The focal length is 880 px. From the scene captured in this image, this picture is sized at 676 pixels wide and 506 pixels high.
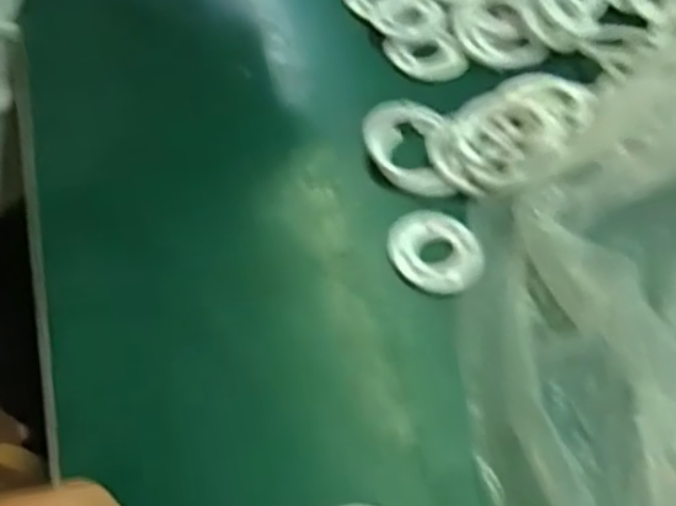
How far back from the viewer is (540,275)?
0.426m

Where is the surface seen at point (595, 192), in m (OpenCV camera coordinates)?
(0.133, -0.031, 0.460)

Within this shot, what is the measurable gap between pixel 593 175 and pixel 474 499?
18.2cm

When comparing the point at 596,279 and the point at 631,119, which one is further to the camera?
the point at 631,119

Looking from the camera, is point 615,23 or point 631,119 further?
point 615,23

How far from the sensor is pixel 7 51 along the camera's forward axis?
1.777 ft

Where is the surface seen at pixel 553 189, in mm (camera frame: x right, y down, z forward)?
(109, -32, 450)

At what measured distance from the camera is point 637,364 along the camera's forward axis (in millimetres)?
380

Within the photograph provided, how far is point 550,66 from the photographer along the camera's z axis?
1.755 ft

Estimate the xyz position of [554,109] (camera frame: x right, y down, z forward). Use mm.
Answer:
(125, -82, 513)

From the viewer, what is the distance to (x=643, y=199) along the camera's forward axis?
47.8cm

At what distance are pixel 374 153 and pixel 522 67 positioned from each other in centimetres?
11.9

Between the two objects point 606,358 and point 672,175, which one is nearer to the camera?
point 606,358

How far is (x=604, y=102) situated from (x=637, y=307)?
0.474ft

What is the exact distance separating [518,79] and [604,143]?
84mm

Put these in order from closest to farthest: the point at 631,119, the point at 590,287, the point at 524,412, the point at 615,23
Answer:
the point at 524,412, the point at 590,287, the point at 631,119, the point at 615,23

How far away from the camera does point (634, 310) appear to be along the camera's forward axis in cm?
38.9

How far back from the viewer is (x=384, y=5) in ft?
1.821

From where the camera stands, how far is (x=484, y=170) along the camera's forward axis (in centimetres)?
47.1

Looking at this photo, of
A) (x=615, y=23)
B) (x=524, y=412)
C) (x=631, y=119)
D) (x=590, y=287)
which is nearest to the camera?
(x=524, y=412)

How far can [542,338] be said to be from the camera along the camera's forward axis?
15.84 inches

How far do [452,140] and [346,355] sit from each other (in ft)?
0.481

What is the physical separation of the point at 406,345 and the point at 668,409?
4.67 inches
